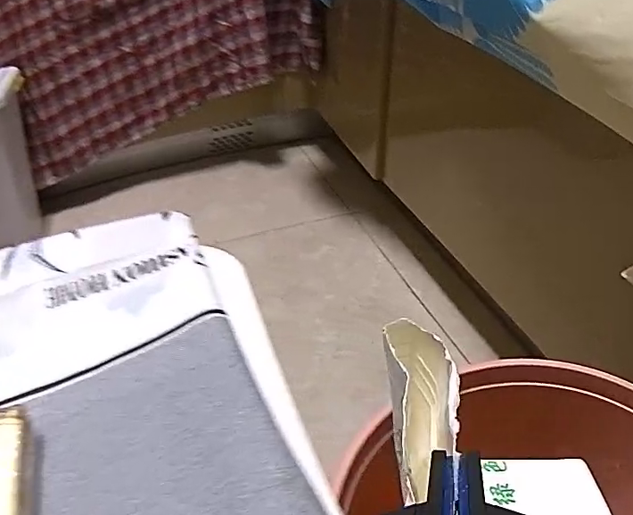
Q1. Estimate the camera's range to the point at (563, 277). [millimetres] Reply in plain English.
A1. Measured from the camera, the point at (563, 277) is 515 mm away.

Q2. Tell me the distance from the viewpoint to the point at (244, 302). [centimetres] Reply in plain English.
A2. The camera sees the point at (244, 302) at a depth of 34.6 cm.

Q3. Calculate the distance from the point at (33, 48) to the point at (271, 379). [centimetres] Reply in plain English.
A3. The direct distance between the point at (33, 48) and the point at (271, 379) works out to 95.1 cm.

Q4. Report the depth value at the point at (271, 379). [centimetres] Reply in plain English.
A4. The distance from the camera to the point at (271, 379) is 29.0 cm.

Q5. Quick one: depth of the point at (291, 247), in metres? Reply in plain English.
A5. The camera is separated from the point at (291, 247) by 0.952 m.

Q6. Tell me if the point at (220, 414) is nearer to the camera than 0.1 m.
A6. No

